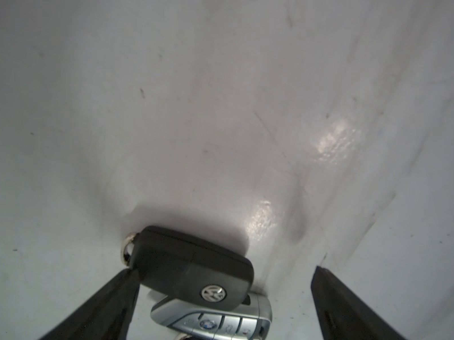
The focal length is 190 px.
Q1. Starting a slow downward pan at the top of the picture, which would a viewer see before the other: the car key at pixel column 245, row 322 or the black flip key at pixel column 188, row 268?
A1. The black flip key

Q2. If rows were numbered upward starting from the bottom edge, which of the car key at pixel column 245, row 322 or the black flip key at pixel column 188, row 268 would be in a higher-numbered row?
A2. The black flip key

